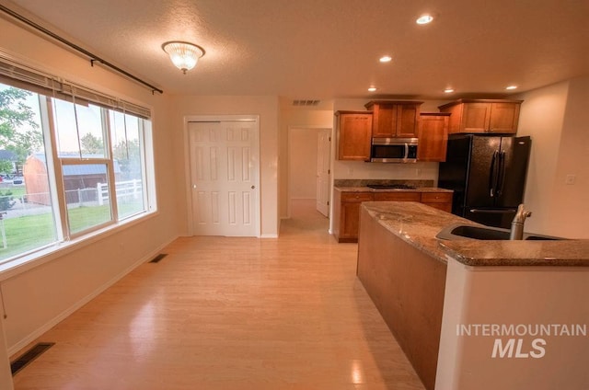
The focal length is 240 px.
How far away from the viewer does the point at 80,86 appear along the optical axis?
7.77 feet

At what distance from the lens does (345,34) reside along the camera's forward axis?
2.08 meters

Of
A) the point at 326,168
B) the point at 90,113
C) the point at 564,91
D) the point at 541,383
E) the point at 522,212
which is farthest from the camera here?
the point at 326,168

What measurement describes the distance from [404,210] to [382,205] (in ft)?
0.88

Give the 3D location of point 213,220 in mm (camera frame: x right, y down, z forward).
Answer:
(-1498, 466, 4484)

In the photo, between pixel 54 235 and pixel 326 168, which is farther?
pixel 326 168

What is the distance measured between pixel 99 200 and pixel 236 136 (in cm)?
219

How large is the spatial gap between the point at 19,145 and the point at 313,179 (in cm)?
728

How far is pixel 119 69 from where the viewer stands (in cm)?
279

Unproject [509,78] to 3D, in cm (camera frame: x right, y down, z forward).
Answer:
(283, -153, 321)

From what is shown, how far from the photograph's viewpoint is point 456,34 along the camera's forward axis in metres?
2.07

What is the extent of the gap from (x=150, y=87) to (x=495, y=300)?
427cm

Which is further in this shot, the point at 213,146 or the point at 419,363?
the point at 213,146

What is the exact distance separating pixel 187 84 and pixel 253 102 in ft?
3.50

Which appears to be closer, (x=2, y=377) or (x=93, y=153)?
(x=2, y=377)

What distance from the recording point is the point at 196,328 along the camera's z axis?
2.05 m

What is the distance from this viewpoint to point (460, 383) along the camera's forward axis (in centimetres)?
109

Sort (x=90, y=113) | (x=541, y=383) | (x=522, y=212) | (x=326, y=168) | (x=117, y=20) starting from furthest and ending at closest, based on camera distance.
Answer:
1. (x=326, y=168)
2. (x=90, y=113)
3. (x=117, y=20)
4. (x=522, y=212)
5. (x=541, y=383)

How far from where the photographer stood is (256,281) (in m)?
2.86

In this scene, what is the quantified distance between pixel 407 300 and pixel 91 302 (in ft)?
9.56

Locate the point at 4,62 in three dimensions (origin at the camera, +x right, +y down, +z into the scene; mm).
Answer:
(-2026, -928, 1701)

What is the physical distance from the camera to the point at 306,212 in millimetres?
6676

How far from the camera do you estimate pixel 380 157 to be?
423 cm
